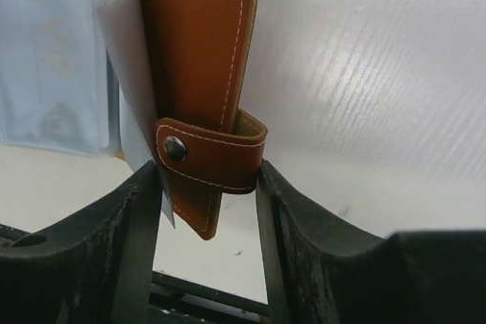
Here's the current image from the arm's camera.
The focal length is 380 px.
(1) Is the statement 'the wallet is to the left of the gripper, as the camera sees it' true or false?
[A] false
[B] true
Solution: B
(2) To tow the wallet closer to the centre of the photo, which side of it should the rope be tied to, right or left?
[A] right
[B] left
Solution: A
